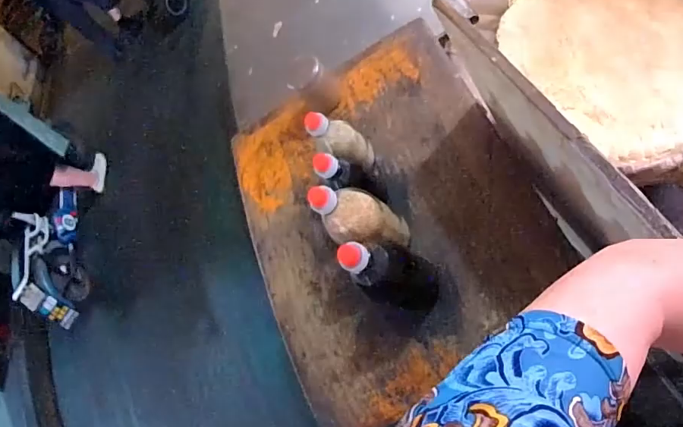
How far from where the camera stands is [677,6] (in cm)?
82.8

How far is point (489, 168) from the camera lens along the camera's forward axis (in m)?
0.615

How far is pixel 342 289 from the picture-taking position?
2.261 feet

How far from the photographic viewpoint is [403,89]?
2.444ft

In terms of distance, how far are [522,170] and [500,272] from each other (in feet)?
0.459

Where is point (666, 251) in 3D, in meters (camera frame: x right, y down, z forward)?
(0.196, 0.031, 0.237)

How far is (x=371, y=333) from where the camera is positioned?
647 mm

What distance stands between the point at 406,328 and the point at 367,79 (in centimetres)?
42.0

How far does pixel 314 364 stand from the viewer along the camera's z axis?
2.219 ft

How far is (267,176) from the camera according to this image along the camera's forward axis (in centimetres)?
82.7

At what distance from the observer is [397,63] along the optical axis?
76.8 cm

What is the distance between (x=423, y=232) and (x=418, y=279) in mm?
66

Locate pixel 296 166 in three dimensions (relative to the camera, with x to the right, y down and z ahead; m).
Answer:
(-0.079, -0.078, 0.805)

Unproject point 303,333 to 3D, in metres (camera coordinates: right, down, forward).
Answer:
(-0.065, 0.181, 0.700)

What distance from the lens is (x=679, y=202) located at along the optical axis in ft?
3.263

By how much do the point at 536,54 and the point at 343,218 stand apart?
723 millimetres
